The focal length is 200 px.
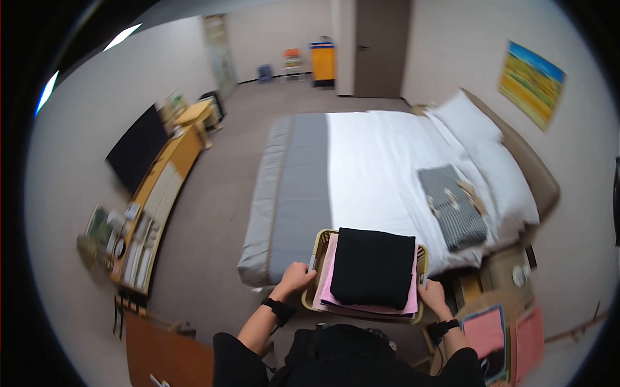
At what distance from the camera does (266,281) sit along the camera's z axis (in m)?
0.938

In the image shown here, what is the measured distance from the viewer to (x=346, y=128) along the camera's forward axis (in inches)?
64.88

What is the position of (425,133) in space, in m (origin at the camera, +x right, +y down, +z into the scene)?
(0.919, -0.645, 1.614)

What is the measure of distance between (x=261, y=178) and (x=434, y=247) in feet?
3.871

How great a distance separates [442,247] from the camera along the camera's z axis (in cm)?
93.3

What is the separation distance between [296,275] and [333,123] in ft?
4.869

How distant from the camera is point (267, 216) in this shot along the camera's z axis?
110.1 centimetres

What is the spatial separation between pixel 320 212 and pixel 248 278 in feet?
1.788

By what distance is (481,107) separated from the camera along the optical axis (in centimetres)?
133.5

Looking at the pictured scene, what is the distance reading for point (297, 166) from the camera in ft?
4.365

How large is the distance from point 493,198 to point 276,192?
1.489m

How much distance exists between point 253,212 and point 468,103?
2.236 m

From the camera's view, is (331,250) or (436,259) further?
(436,259)

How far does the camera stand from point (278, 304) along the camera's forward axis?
44.5 cm

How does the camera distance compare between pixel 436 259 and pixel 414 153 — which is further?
pixel 414 153

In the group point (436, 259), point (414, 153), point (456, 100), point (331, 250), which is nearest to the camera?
point (331, 250)

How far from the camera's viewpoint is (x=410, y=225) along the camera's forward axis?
3.393 feet

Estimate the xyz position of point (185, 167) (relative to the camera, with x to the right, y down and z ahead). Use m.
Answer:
(-1.836, -0.446, 2.069)

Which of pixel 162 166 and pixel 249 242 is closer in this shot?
pixel 249 242

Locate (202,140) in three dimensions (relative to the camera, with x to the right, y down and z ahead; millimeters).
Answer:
(-1874, -937, 2460)

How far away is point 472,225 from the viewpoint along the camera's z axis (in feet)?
2.927

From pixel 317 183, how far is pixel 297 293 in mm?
822

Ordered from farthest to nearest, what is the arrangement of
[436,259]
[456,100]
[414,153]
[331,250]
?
[456,100], [414,153], [436,259], [331,250]
